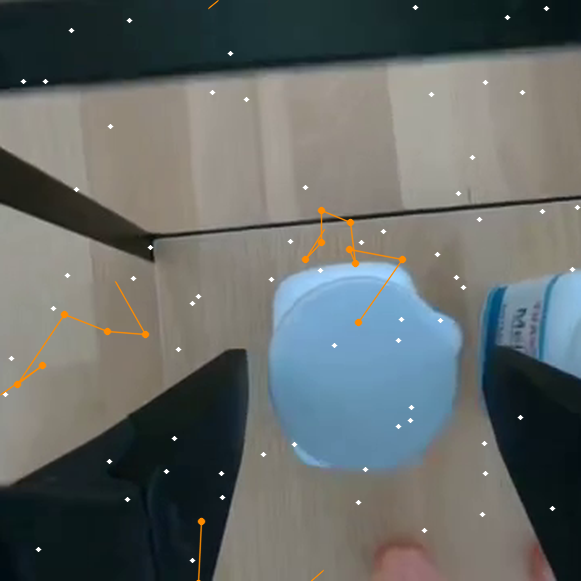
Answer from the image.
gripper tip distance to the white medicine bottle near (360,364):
5 mm
